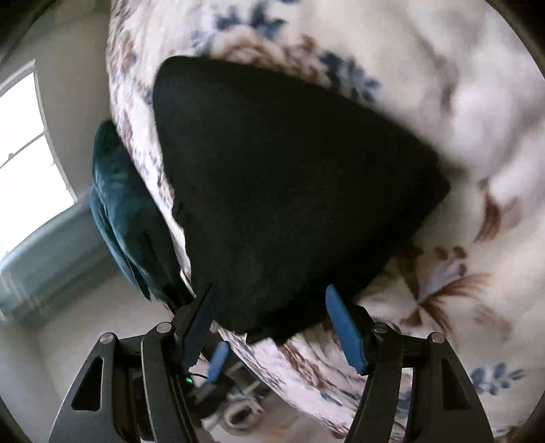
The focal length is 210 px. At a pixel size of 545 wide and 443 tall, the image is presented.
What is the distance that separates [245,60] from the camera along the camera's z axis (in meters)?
0.15

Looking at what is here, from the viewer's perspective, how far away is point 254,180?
0.547 ft

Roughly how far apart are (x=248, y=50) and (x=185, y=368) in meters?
0.23

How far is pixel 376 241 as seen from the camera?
123mm

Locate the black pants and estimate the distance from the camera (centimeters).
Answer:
(290,191), 14.6 centimeters

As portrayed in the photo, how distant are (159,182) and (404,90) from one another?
594 mm

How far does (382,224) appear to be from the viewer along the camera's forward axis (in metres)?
0.11

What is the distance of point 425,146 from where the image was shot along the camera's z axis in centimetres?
8.4

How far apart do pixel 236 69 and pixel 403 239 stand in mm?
179

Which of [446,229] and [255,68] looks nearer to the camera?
[446,229]

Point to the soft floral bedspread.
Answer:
(443, 85)

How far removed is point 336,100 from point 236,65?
0.10 metres

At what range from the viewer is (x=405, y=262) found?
4.84 inches

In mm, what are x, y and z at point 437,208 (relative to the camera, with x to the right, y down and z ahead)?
(95, -12, 93)

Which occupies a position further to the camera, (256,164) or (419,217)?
(256,164)

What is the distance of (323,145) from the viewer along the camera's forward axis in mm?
115

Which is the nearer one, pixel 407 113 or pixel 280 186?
pixel 407 113

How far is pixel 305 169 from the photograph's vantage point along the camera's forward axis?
130mm

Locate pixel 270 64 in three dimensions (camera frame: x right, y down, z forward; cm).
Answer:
(-0.1, -13.4, 13.3)
